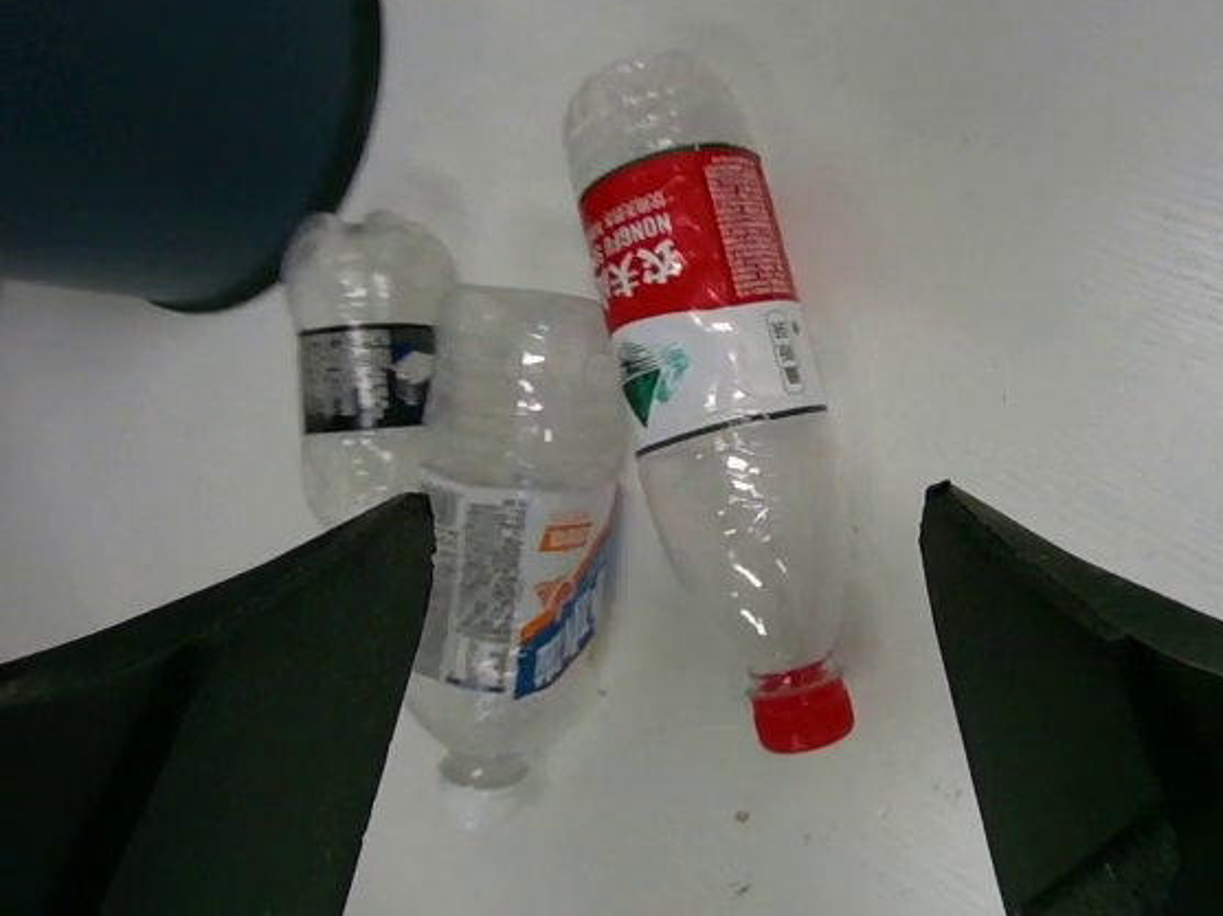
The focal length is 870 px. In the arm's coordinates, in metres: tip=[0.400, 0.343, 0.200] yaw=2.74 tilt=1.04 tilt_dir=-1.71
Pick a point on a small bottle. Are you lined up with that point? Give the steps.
Small bottle: pixel (719, 376)
Going straight down, the gripper lands at: (885, 498)
Offset right in the image: about -0.036 m
Offset up in the image: about 0.037 m
Image right, in the arm's axes = (cos(yaw), sin(yaw)) = (cos(2.74), sin(2.74)) = (-0.920, 0.391)
Image up, in the arm's axes = (-sin(yaw), cos(yaw)) = (-0.391, -0.920)
Move = offset right * image right + offset up * image up = -0.036 * (-0.920, 0.391) + 0.037 * (-0.391, -0.920) = (0.019, -0.048) m
Target = tip + move = (0.400, 0.343) + (0.019, -0.048) = (0.419, 0.295) m
Distance to move = sqrt(0.019^2 + (-0.048)^2) = 0.052 m
Lined up (within 0.02 m)? 0.052 >= 0.02, so no
